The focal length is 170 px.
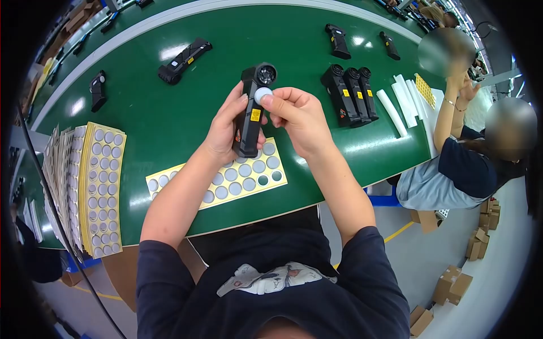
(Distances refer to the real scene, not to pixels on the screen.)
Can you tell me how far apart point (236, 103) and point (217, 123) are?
0.147 ft

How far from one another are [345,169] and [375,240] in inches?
6.21

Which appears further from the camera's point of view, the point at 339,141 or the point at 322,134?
the point at 339,141

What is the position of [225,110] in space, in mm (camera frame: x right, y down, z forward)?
(-76, -102, 251)

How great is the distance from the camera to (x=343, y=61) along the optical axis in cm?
42.4

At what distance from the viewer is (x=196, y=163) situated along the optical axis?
28.3cm

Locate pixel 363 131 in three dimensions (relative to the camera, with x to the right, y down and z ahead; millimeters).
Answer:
(247, -120, 423)

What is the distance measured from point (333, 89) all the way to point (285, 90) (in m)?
0.194

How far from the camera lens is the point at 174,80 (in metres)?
0.338

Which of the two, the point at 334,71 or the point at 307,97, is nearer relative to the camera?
the point at 307,97

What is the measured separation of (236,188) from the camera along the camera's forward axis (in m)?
0.364

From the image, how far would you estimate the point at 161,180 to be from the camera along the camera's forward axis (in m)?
0.333

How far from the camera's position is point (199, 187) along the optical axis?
1.005 feet

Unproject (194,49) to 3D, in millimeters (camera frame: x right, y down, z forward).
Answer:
(-210, -334, 332)

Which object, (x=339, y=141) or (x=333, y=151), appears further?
(x=339, y=141)

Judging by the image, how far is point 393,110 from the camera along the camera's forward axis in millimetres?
421

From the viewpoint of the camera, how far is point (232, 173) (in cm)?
36.4

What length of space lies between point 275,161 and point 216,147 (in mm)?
143

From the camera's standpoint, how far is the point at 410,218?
128.2cm

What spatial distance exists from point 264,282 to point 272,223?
0.273 metres

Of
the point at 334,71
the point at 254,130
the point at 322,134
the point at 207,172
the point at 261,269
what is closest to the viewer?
the point at 322,134

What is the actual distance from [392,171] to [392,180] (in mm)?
631

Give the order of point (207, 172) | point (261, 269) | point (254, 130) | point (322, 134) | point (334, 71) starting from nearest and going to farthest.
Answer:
point (322, 134)
point (254, 130)
point (207, 172)
point (334, 71)
point (261, 269)
